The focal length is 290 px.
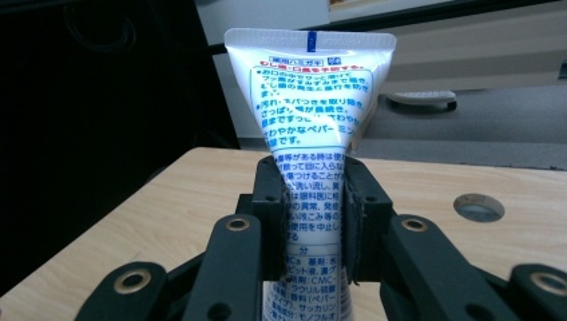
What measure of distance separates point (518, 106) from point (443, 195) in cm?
168.1

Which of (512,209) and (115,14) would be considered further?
(115,14)

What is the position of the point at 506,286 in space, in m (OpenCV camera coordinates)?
(0.047, 0.027, 0.061)

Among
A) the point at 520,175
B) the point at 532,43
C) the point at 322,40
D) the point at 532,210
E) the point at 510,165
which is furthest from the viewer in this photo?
the point at 510,165

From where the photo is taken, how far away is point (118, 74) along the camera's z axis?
131.6 cm

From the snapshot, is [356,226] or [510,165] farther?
[510,165]

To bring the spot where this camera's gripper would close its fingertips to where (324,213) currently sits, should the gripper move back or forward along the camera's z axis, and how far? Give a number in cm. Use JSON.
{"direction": "back", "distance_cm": 2.3}

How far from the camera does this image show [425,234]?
0.222ft

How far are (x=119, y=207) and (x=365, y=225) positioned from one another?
1.796 feet

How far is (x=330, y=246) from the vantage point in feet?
0.290

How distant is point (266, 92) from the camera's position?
0.319ft

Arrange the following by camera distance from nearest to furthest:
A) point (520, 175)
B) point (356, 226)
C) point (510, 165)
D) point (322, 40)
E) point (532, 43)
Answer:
1. point (356, 226)
2. point (322, 40)
3. point (520, 175)
4. point (532, 43)
5. point (510, 165)

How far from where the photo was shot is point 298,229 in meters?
0.089

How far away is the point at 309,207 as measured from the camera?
3.52 inches

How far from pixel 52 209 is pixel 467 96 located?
226.1 centimetres

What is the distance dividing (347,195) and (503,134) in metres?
1.701

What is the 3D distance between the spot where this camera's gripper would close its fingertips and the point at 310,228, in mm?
28

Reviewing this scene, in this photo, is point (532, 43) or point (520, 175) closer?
point (520, 175)

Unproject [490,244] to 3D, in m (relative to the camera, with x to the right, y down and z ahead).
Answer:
(0.211, 0.085, 0.293)

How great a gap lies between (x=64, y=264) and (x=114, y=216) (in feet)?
0.327

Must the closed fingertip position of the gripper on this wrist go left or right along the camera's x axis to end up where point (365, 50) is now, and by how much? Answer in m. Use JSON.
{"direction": "right", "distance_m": 0.022}

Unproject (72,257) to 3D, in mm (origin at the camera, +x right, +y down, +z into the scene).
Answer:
(-316, 146, 433)

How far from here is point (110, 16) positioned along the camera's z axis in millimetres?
1247

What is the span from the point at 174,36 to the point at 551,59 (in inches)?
59.64

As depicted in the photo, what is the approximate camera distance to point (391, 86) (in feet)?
4.349

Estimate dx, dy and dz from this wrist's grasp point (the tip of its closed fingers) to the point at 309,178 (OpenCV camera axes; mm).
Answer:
(-1, -1, -22)

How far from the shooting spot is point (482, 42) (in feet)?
3.487
